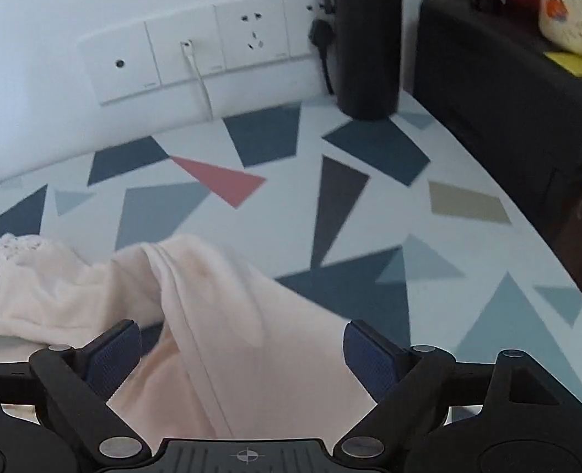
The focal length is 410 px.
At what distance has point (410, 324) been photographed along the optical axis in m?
0.27

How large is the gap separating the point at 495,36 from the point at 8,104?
0.58 meters

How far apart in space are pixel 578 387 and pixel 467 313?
10.7cm

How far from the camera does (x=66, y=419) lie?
0.192 ft

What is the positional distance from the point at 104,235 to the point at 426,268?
0.839 ft

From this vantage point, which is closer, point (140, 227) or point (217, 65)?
point (140, 227)

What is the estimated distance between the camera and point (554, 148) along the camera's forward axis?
0.33 metres

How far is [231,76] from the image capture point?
1.472ft

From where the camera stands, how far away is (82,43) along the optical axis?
15.75 inches

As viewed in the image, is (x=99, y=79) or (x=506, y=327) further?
(x=99, y=79)

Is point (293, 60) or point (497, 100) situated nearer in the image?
point (497, 100)

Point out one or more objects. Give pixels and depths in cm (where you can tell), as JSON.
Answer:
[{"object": "sweatshirt", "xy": [218, 313]}, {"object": "black cabinet", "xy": [538, 109], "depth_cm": 34.0}, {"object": "black flask", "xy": [367, 21], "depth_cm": 38.7}, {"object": "wall sockets", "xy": [201, 52], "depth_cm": 45.5}, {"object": "mug", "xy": [576, 10]}]

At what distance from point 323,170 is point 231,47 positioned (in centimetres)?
22.3

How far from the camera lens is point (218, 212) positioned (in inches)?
13.01

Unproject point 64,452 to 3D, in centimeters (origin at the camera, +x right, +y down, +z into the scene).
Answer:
(-3.3, 3.3, 4.9)

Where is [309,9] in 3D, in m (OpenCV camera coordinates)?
(0.029, -0.278, 0.454)

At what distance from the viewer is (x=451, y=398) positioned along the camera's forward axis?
79mm

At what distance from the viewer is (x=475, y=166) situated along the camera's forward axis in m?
0.36
